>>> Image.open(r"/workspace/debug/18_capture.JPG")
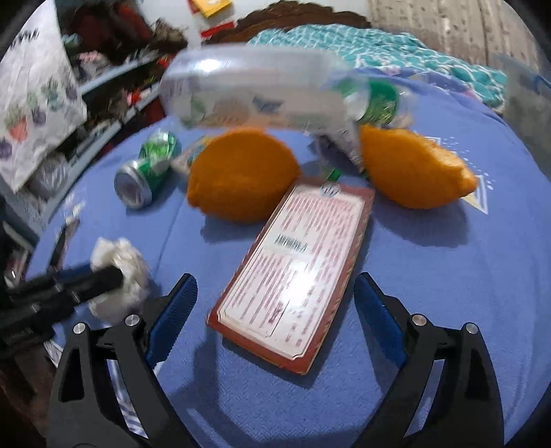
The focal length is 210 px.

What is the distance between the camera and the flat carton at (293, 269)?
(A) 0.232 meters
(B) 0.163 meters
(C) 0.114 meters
C
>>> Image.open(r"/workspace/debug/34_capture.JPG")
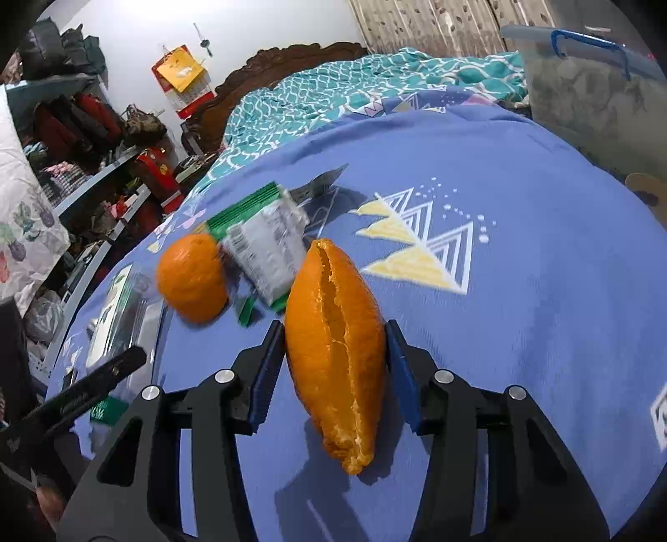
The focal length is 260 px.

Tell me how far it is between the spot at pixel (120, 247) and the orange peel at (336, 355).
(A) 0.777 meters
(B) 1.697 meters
B
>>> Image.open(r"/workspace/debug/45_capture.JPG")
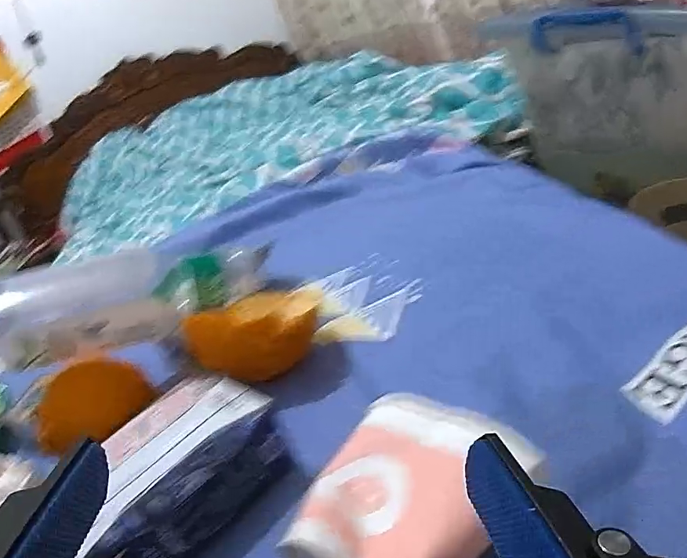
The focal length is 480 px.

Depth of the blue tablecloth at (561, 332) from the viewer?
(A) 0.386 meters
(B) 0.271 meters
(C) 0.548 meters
B
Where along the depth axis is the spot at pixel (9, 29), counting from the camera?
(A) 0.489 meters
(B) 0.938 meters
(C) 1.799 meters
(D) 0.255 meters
C
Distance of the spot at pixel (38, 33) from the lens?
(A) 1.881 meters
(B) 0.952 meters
A
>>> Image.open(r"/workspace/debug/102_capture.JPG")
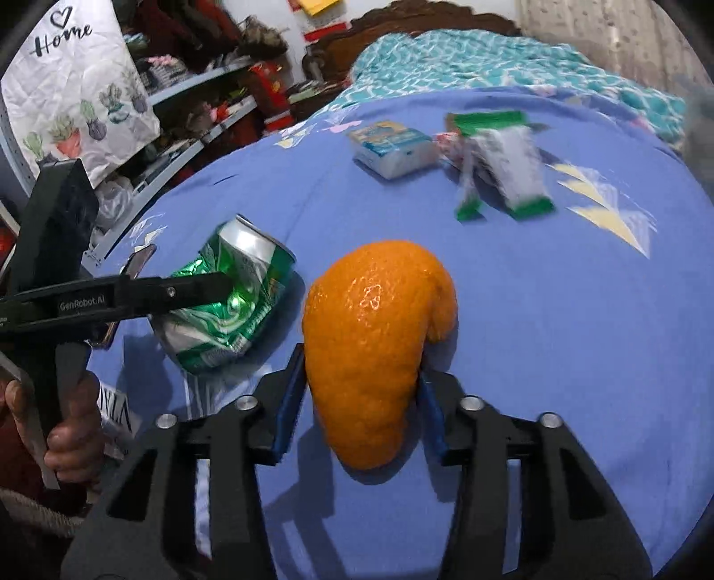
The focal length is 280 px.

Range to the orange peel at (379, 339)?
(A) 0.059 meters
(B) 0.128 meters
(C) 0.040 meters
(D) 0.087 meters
D
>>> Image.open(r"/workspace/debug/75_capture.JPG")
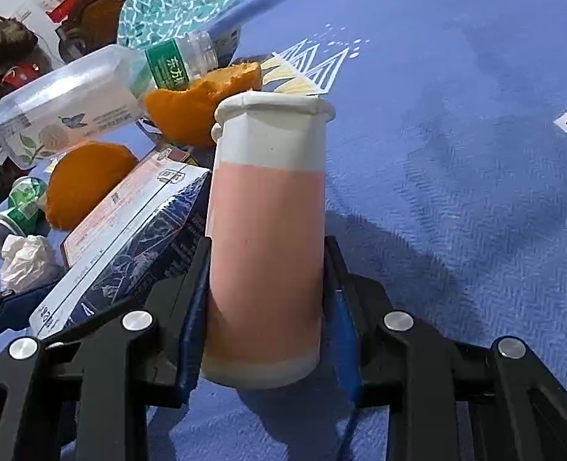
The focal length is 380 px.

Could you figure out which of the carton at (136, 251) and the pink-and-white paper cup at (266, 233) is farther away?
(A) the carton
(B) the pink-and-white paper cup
A
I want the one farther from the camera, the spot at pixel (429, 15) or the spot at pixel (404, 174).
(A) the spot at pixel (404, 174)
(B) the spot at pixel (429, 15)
B
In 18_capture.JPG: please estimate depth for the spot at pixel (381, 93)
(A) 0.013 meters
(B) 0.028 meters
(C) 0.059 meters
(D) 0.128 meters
D
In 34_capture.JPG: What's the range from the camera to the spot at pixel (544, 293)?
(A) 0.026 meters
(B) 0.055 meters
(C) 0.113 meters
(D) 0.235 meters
C
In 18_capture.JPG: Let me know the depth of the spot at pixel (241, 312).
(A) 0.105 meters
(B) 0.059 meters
A
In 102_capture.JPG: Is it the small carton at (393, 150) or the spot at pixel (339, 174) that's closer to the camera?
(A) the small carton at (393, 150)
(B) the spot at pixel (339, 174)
A
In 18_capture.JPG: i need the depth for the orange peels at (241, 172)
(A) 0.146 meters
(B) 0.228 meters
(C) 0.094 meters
A
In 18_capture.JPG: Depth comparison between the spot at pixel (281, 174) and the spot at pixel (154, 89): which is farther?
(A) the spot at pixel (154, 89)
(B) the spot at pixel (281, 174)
A
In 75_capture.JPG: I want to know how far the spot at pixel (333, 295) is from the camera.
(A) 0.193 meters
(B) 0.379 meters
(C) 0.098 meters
C
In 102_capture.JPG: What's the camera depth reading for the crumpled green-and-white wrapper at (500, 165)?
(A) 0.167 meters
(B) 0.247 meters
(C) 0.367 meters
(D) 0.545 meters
A
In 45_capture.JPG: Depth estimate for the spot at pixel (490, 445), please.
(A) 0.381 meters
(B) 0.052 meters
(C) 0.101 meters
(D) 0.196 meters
C
